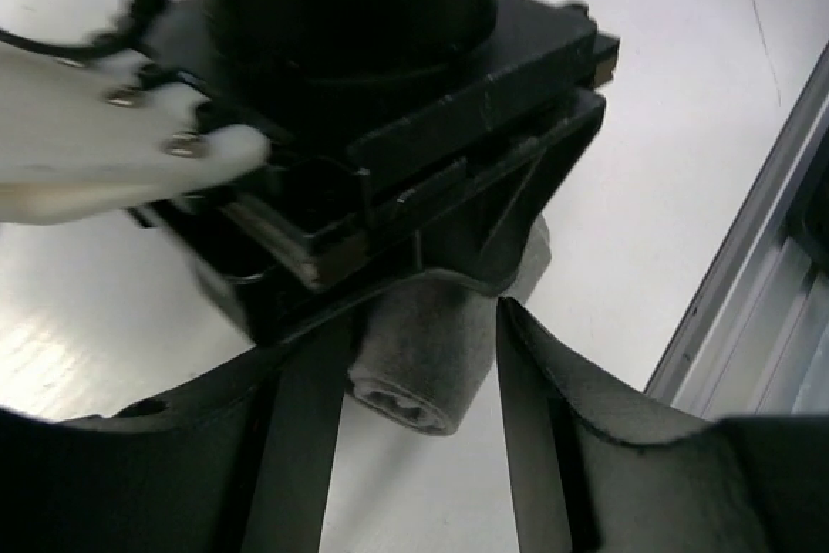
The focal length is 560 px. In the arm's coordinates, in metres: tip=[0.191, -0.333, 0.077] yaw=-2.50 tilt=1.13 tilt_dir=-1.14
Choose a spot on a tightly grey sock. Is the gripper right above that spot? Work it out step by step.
Tightly grey sock: pixel (420, 371)
Going straight down, the gripper lands at: (361, 320)
Offset right in the picture ~ 0.010 m
Offset up in the picture ~ -0.017 m
Picture right, in the arm's axes = (cos(yaw), sin(yaw)) = (cos(-2.50), sin(-2.50)) = (-0.801, -0.598)
Picture up, in the arm's axes = (-sin(yaw), cos(yaw)) = (0.598, -0.801)
Move = offset right * picture right + offset up * picture up = 0.010 * (-0.801, -0.598) + (-0.017) * (0.598, -0.801) = (-0.018, 0.008) m
New position = tip + move = (0.191, -0.333) + (-0.018, 0.008) = (0.173, -0.325) m
Length of the move = sqrt((-0.018)**2 + 0.008**2) = 0.01970 m
Lined up (within 0.02 m)? 0.01970 < 0.02, so yes
